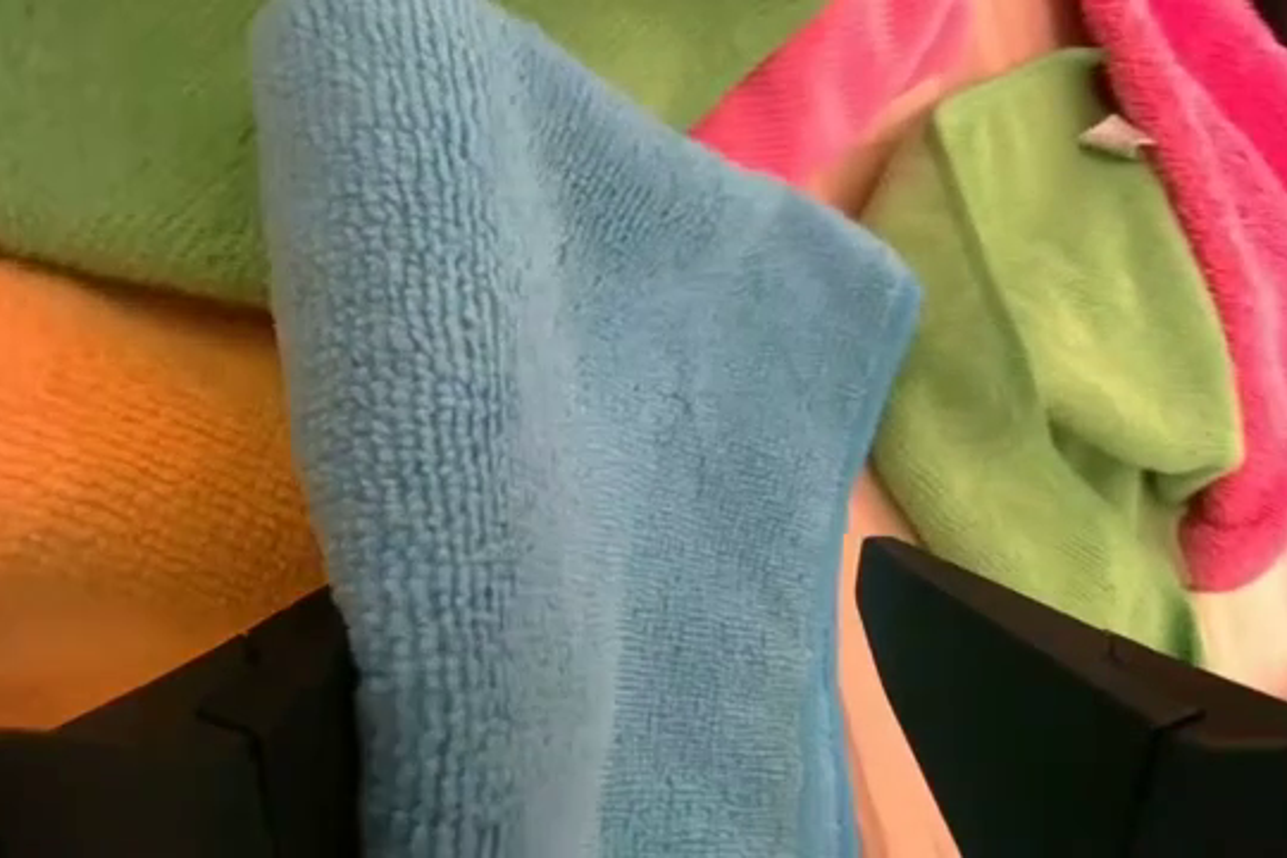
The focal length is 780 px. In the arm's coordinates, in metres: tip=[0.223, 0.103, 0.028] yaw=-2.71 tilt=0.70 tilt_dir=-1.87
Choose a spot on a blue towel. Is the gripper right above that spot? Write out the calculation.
Blue towel: pixel (592, 330)
Going straight down, the gripper lands at: (609, 561)
Error right in the picture ≈ -0.004 m
Error up in the picture ≈ 0.036 m
Picture right, in the arm's axes = (cos(yaw), sin(yaw)) = (cos(-2.71), sin(-2.71)) = (-0.908, -0.418)
Picture up, in the arm's axes = (-sin(yaw), cos(yaw)) = (0.418, -0.908)
Move = error right × picture right + error up × picture up = -0.004 × (-0.908, -0.418) + 0.036 × (0.418, -0.908) = (0.019, -0.031) m
Target = tip + move = (0.223, 0.103) + (0.019, -0.031) = (0.242, 0.072) m
Distance to move = √(0.019² + (-0.031)²) = 0.036 m
Lined up (within 0.02 m)? 0.036 ≥ 0.02, so no
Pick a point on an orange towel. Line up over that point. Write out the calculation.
Orange towel: pixel (75, 532)
Going straight down, the gripper lands at: (609, 561)
Error right in the picture ≈ -0.073 m
Error up in the picture ≈ 0.003 m
Picture right, in the arm's axes = (cos(yaw), sin(yaw)) = (cos(-2.71), sin(-2.71)) = (-0.908, -0.418)
Picture up, in the arm's axes = (-sin(yaw), cos(yaw)) = (0.418, -0.908)
Move = error right × picture right + error up × picture up = -0.073 × (-0.908, -0.418) + 0.003 × (0.418, -0.908) = (0.068, 0.028) m
Target = tip + move = (0.223, 0.103) + (0.068, 0.028) = (0.291, 0.131) m
Distance to move = √(0.068² + 0.028²) = 0.074 m
Already lined up (within 0.02 m)? 0.074 ≥ 0.02, so no
